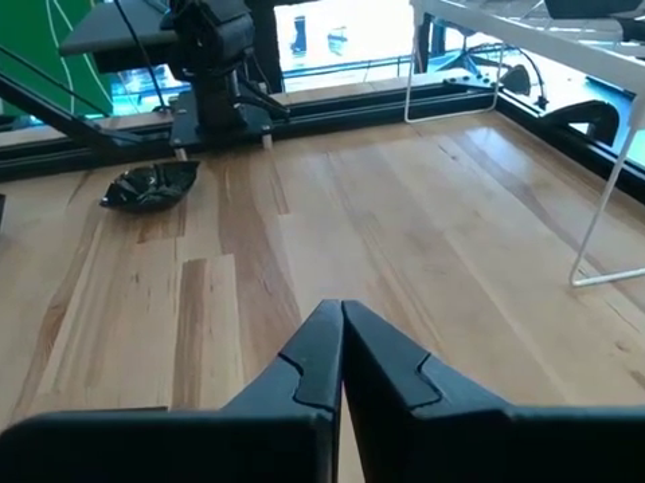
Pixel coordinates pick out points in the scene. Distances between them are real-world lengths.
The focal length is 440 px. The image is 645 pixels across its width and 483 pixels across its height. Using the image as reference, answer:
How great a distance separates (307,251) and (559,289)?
0.631 ft

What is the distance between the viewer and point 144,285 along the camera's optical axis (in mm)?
344

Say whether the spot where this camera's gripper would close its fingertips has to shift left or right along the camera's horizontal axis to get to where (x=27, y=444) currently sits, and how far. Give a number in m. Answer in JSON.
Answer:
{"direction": "left", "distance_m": 0.029}

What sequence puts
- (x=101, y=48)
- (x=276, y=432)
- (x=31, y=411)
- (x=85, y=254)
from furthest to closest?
(x=101, y=48) → (x=85, y=254) → (x=31, y=411) → (x=276, y=432)

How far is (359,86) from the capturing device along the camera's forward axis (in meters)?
0.663

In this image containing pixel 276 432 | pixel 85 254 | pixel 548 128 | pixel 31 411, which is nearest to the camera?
pixel 276 432

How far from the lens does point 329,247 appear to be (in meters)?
0.371

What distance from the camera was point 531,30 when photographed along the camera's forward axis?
0.306 metres

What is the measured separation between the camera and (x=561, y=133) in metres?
0.492

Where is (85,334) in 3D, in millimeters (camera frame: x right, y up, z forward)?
(-171, -67, 304)

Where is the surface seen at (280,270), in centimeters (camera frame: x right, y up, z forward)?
(-3.5, -2.3, 35.1)

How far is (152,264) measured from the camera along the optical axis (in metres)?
0.364

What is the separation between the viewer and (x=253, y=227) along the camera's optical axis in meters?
0.401

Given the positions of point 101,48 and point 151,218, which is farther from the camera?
point 101,48

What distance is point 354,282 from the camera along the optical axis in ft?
1.101

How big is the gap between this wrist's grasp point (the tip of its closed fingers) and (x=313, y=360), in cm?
3.8

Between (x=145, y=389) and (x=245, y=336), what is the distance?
0.071 metres

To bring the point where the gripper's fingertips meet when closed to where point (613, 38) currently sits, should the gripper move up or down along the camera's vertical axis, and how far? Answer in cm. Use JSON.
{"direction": "up", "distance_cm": 15.7}

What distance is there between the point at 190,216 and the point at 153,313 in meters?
0.129

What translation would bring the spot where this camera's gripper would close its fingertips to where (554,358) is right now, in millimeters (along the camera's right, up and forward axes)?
(136, -53, 162)

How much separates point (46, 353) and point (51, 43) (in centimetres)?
275.7

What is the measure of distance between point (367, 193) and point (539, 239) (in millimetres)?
160

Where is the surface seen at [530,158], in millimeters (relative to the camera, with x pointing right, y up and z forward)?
(224, 89, 480)

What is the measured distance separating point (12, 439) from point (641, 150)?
2.842 m

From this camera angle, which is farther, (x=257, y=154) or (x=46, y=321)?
(x=257, y=154)

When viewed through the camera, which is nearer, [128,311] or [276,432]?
[276,432]

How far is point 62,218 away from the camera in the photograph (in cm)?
43.4
